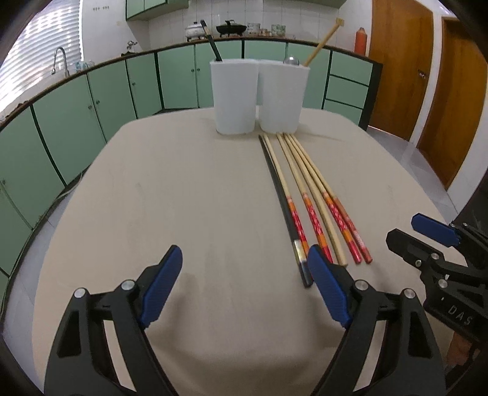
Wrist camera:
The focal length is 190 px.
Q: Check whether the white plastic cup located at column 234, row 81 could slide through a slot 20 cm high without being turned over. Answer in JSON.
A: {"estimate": true}
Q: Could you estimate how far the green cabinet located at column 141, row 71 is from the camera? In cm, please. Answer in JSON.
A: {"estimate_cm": 128.7}
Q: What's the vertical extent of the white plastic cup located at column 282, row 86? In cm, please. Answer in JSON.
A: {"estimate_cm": 11.6}
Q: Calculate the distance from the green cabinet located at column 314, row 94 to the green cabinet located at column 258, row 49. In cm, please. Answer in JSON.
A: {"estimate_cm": 62.1}
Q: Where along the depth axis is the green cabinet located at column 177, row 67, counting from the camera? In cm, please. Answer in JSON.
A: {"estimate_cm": 144.3}
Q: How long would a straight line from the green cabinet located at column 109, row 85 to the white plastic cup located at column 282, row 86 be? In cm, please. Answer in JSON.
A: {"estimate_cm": 155.9}
